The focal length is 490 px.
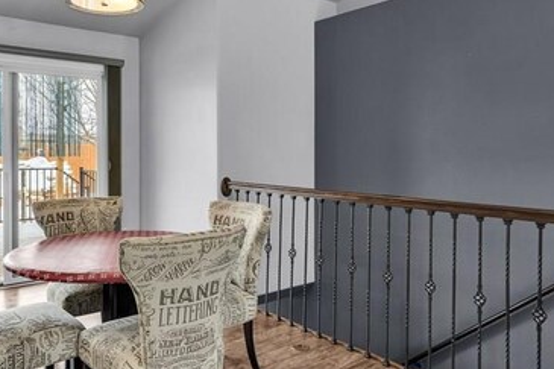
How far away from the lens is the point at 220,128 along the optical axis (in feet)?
12.8

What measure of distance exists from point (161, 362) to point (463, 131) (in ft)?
9.94

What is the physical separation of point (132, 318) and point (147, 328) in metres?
0.48

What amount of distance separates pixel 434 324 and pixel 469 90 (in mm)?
1913

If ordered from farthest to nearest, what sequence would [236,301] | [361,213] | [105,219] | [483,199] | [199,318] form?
1. [361,213]
2. [483,199]
3. [105,219]
4. [236,301]
5. [199,318]

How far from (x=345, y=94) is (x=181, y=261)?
324 cm

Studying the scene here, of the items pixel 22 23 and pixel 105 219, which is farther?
pixel 22 23

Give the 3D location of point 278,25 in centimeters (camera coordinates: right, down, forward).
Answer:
(1, -144, 431)

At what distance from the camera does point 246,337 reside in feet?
8.66

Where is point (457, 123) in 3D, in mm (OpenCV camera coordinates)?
(1390, -482, 3895)

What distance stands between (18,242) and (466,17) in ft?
13.9

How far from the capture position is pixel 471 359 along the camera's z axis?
410 cm

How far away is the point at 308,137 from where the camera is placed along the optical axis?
15.3 feet

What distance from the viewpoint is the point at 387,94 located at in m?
4.27

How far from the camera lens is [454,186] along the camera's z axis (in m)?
3.94

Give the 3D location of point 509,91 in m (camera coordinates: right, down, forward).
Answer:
(1.66, -0.68, 3.62)

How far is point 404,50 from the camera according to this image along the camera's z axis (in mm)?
4147

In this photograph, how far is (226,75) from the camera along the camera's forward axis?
390cm

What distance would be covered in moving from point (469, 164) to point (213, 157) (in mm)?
1986

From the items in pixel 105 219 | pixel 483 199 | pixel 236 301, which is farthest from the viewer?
pixel 483 199

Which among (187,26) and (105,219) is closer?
(105,219)

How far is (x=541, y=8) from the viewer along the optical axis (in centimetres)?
345
